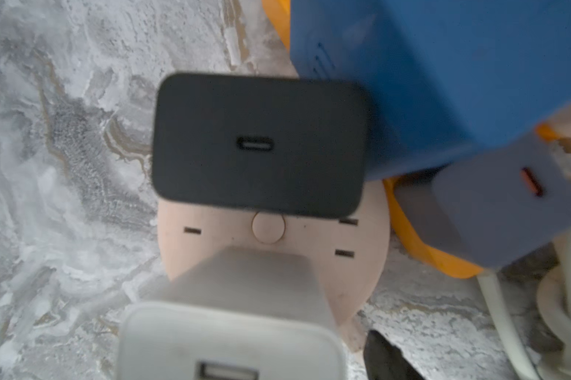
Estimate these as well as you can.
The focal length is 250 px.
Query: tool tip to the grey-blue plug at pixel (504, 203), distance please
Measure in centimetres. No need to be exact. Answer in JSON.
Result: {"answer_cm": 8}
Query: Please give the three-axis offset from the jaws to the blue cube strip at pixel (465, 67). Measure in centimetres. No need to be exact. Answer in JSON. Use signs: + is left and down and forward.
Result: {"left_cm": -3, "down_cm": -9, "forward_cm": -2}
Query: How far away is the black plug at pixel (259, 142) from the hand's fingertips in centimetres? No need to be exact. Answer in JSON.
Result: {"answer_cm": 8}
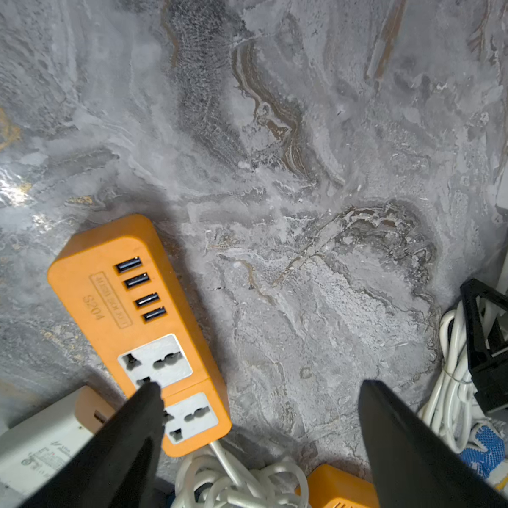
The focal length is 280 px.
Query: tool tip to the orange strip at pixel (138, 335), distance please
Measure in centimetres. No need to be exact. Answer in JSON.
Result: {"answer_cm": 10}
